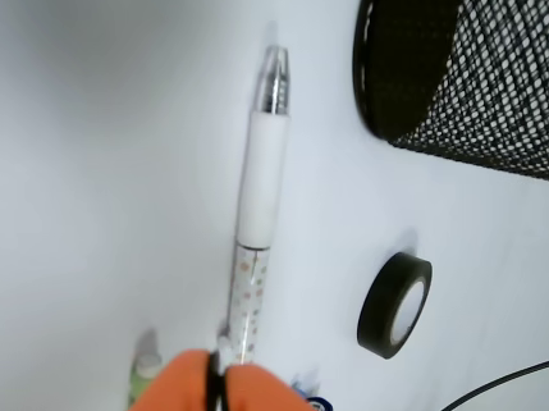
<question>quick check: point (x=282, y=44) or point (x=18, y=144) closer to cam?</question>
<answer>point (x=18, y=144)</answer>
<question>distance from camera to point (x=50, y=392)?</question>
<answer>It's about 9.5 centimeters away.</answer>
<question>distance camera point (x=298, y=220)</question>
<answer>15.7 centimeters or so.</answer>
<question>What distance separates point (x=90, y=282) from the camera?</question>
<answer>Somewhere near 9.5 centimeters.</answer>
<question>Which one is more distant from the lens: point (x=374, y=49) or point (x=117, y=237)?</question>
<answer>Point (x=374, y=49).</answer>
